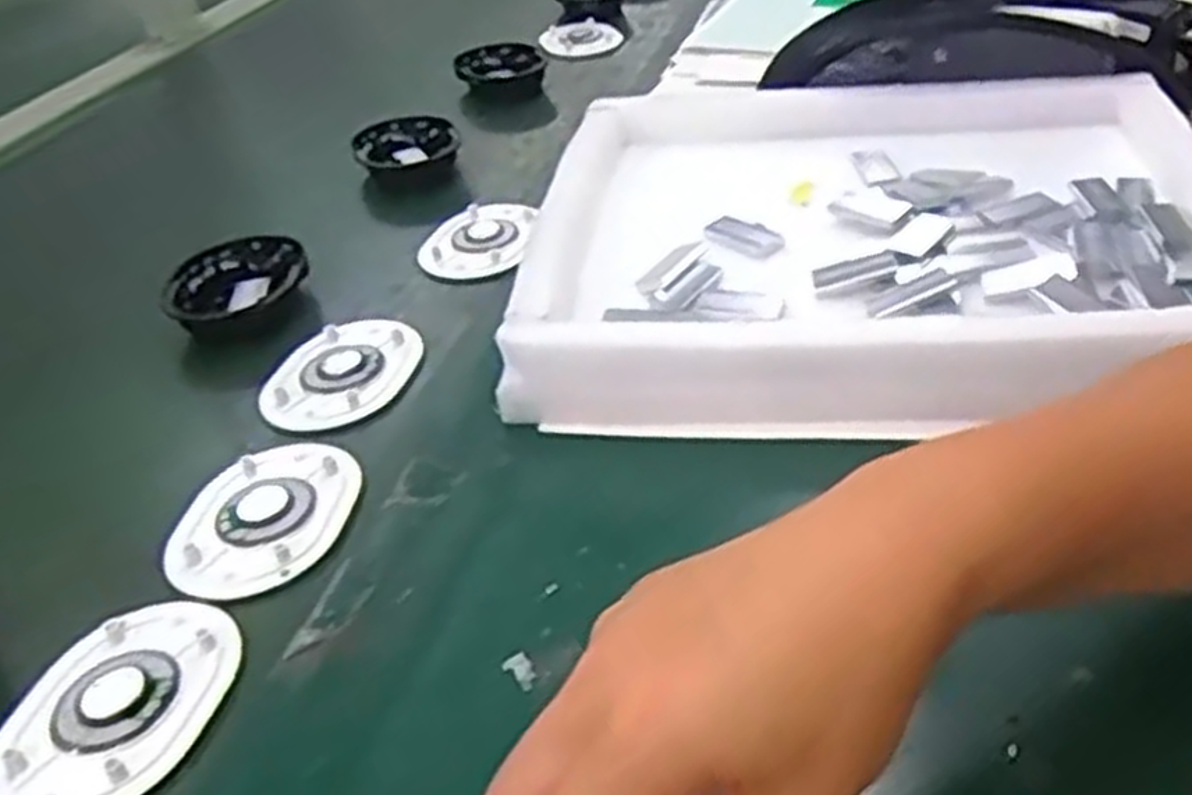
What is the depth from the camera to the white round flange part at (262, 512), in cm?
45.9
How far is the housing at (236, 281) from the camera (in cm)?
61.5
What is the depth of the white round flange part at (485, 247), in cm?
67.0
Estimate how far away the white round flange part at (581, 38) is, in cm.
100.5
